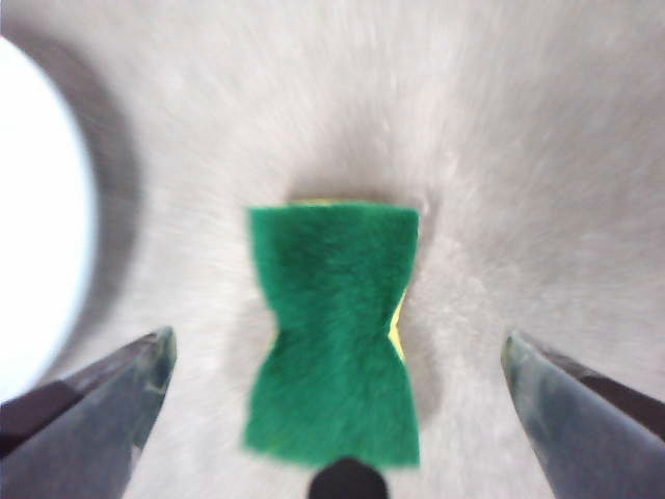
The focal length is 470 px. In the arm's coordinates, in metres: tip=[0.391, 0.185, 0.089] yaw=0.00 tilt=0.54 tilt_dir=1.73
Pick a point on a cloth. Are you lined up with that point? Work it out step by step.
Cloth: at (334, 334)
Where the gripper would land: (349, 336)
Gap right in the image: about -0.006 m
Gap up in the image: about 0.001 m
Image right, in the arm's axes = (cos(yaw), sin(yaw)) = (cos(0.00), sin(0.00)) = (1.000, 0.000)
Image up, in the arm's axes = (-sin(yaw), cos(yaw)) = (0.000, 1.000)
Move = gap right * image right + gap up * image up = -0.006 * (1.000, 0.000) + 0.001 * (0.000, 1.000) = (-0.006, 0.001) m
Target = tip + move = (0.391, 0.185) + (-0.006, 0.001) = (0.385, 0.186) m
Distance to move = sqrt((-0.006)^2 + 0.001^2) = 0.006 m
Lined up (within 0.02 m)? 0.006 < 0.02, so yes
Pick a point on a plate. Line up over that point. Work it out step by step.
Plate: at (35, 217)
Where the gripper would land: (349, 336)
Gap right in the image: about -0.149 m
Gap up in the image: about 0.052 m
Image right, in the arm's axes = (cos(yaw), sin(yaw)) = (cos(0.00), sin(0.00)) = (1.000, 0.000)
Image up, in the arm's axes = (-sin(yaw), cos(yaw)) = (0.000, 1.000)
Move = gap right * image right + gap up * image up = -0.149 * (1.000, 0.000) + 0.052 * (0.000, 1.000) = (-0.149, 0.052) m
Target = tip + move = (0.391, 0.185) + (-0.149, 0.052) = (0.242, 0.237) m
Distance to move = sqrt((-0.149)^2 + 0.052^2) = 0.158 m
Already lined up (within 0.02 m)? 0.158 >= 0.02, so no
